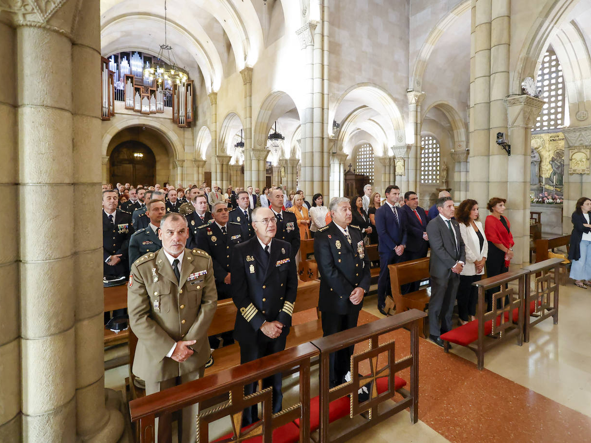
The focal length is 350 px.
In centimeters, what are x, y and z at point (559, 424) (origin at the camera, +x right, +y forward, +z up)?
(186, 240, -143)

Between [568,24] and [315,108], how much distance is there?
609cm

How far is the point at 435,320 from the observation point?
12.6 feet

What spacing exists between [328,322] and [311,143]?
771cm

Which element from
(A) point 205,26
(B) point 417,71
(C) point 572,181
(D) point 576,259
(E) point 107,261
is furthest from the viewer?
(A) point 205,26

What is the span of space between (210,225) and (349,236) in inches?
62.6

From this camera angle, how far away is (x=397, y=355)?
346 cm

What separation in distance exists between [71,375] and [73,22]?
6.34ft

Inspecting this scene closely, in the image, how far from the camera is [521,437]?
2.28m

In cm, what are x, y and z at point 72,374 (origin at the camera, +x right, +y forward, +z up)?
(-124, 197, -85)

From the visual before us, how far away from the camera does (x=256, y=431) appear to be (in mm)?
2033

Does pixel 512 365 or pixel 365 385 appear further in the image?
pixel 512 365

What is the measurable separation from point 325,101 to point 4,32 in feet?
29.0

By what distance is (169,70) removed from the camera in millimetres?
13784

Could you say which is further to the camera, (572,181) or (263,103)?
(263,103)

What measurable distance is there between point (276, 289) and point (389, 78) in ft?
36.2

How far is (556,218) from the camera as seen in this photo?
11.9 metres

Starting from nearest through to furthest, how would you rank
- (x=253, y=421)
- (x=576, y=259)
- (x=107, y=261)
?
(x=253, y=421)
(x=107, y=261)
(x=576, y=259)

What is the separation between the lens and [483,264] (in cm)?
407

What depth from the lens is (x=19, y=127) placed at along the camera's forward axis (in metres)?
1.81

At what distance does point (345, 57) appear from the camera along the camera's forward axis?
34.2 ft

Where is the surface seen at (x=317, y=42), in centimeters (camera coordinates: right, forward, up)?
(62, 966, 497)

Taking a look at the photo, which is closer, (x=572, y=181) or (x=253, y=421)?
(x=253, y=421)
